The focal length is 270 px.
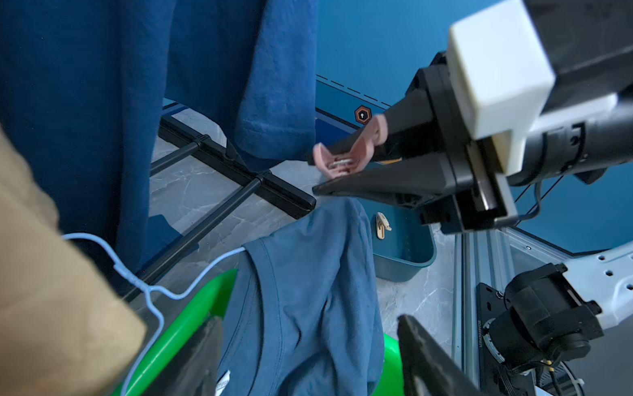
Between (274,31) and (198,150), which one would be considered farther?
(198,150)

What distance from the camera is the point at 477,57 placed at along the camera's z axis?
0.274 feet

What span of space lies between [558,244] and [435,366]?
0.782 meters

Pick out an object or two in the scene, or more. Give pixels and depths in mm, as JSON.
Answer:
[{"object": "cream clothespin", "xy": [383, 226], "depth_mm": 542}]

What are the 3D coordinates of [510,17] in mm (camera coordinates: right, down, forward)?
(59, -52, 80)

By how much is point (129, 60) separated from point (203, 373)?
177mm

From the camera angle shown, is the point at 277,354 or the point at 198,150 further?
the point at 198,150

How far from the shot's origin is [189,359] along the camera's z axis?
2.87 inches

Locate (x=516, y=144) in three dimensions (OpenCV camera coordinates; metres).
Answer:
(0.086, -0.022, 0.117)

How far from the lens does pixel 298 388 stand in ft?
0.880

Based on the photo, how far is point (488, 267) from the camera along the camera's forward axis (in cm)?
55.5

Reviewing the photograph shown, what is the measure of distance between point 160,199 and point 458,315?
0.533 meters

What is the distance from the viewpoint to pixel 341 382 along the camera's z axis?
0.261 m

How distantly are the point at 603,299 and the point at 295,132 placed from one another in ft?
1.251

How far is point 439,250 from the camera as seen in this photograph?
556 mm

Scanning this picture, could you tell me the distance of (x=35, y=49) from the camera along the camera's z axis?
16.3 centimetres

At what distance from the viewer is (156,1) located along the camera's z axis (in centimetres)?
15.0

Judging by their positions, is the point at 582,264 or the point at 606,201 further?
the point at 606,201
